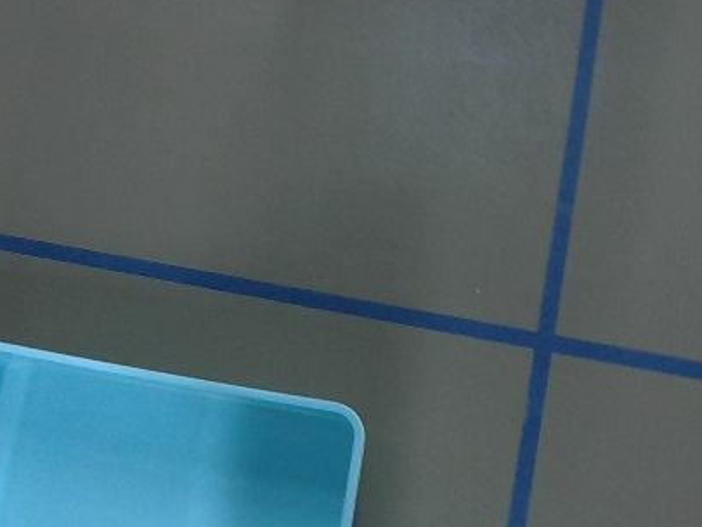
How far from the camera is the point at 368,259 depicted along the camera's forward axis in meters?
0.49

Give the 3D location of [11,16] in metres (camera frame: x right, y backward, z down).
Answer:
(-0.232, -0.545, -0.168)

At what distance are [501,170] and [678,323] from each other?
13.8 centimetres

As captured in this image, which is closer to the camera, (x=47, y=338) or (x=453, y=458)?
(x=453, y=458)

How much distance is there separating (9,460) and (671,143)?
45.0 cm

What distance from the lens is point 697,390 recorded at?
463mm

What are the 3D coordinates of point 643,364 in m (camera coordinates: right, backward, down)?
(0.171, -0.468, 0.059)

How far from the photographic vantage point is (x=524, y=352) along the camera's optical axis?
0.47m

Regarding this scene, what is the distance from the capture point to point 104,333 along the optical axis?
50.0cm

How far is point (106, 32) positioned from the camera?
0.54 m

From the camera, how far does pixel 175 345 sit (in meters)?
0.49

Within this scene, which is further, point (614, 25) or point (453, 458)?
point (614, 25)

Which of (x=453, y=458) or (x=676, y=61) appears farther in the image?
(x=676, y=61)

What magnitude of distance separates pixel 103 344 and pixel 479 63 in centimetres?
29.6

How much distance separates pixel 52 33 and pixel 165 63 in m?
0.08

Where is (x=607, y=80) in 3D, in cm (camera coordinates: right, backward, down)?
(15.9, -50.1, -11.4)

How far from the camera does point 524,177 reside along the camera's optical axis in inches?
19.46

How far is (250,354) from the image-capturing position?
49.0 centimetres

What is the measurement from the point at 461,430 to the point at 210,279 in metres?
0.18

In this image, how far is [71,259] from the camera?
0.51 meters

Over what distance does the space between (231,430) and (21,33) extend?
305 mm
